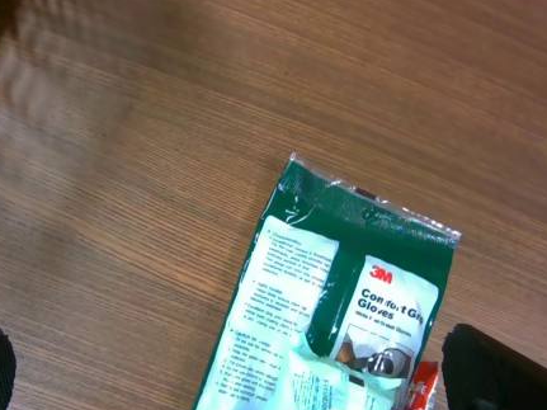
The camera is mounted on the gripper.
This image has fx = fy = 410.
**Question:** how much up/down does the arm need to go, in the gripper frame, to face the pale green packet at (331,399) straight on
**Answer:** down 12.4 centimetres

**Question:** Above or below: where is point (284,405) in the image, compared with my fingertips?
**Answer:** below

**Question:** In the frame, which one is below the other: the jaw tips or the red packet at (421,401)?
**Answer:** the red packet at (421,401)

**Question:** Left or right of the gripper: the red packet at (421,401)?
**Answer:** right

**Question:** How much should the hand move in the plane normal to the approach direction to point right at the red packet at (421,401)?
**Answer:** right 11.9 centimetres and down 14.6 centimetres

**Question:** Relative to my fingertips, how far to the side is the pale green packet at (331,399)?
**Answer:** right 5.8 centimetres

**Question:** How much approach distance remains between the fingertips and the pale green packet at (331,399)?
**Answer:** approximately 8.6 centimetres

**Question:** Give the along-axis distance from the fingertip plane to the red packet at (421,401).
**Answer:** approximately 10.2 centimetres

